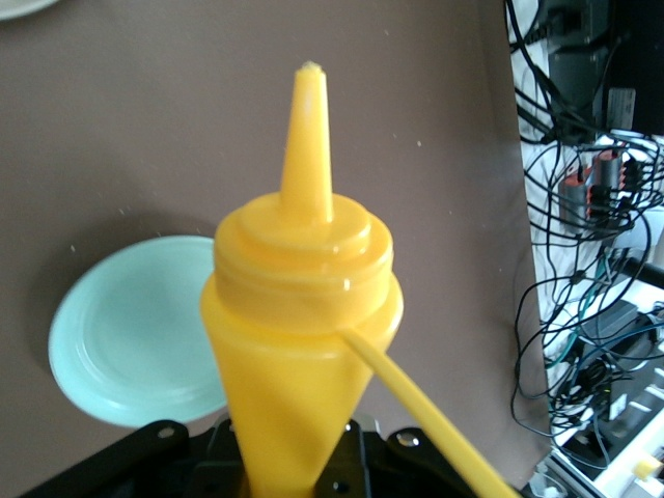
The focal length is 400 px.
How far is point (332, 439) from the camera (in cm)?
9.2
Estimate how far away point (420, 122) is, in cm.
43.6
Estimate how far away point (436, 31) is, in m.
0.403
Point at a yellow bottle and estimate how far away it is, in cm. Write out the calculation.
Position in the image: (303, 256)
Endpoints: (201, 309), (393, 257)
Span in the image = √((393 − 201)² + (309 − 257)²) = 199 px
True span ≈ 4.0 cm
Distance = focal length × true span / span in the image = 400 × 4.0 / 199 = 8.0 cm
